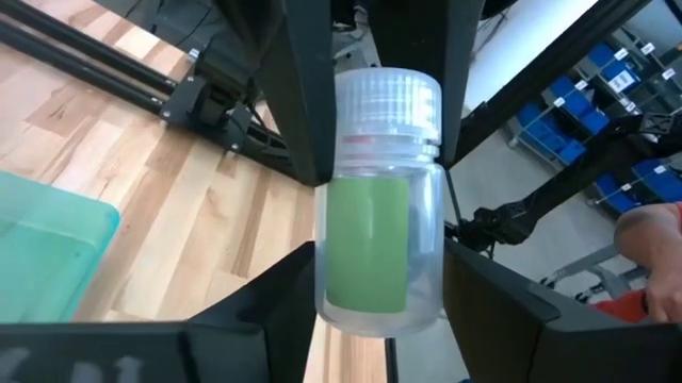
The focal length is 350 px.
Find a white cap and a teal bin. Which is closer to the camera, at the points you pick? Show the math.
White cap: pixel (387, 96), depth ≈ 8.4 cm
Teal bin: pixel (58, 225), depth ≈ 35.8 cm
Comparison: 8.4 < 35.8
Closer: white cap
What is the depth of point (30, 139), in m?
0.40
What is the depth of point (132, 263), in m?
0.39
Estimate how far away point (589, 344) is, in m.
0.05
